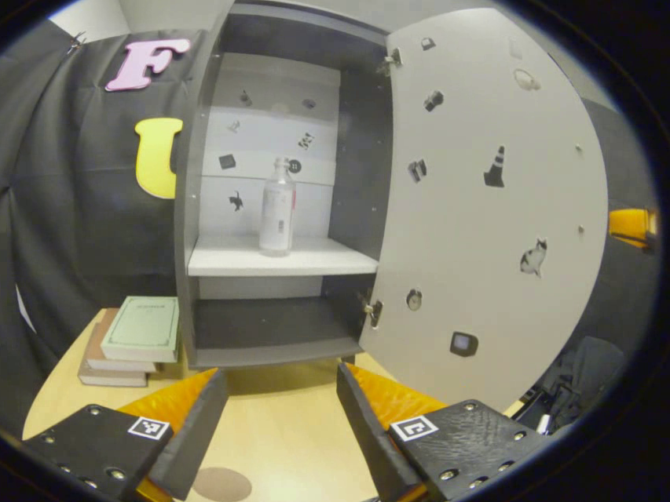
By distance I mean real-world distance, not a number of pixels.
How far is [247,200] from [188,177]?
0.308 meters

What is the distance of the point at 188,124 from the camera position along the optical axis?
26.6cm

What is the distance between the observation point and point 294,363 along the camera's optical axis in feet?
1.474

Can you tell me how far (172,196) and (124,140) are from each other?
1.006 feet

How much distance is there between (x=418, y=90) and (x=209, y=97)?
440 millimetres

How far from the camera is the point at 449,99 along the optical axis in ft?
0.986

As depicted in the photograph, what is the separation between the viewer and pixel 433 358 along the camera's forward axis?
34.9 cm

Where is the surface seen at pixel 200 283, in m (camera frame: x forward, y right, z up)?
(0.612, -0.365, -0.106)

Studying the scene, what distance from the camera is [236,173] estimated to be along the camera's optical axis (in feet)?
1.933

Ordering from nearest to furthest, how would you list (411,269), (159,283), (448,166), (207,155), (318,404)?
(448,166) → (411,269) → (318,404) → (207,155) → (159,283)

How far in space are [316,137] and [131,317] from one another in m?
0.768

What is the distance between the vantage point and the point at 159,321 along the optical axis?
0.494 meters

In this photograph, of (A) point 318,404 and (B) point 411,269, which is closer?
(B) point 411,269

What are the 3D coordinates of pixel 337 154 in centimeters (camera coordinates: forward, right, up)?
(68.7, 1.8, 32.0)

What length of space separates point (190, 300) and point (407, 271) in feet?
1.252

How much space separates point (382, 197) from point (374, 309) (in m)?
0.260

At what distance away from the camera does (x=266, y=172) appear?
62.3cm

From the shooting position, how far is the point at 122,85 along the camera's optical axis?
0.452 metres

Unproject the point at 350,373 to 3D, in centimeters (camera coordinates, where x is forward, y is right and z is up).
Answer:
(13.5, 1.3, -8.3)

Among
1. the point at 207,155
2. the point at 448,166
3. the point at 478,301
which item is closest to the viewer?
the point at 478,301

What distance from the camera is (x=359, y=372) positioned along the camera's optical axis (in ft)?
0.446

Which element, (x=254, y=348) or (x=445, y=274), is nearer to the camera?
(x=445, y=274)

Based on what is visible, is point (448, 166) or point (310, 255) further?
point (310, 255)
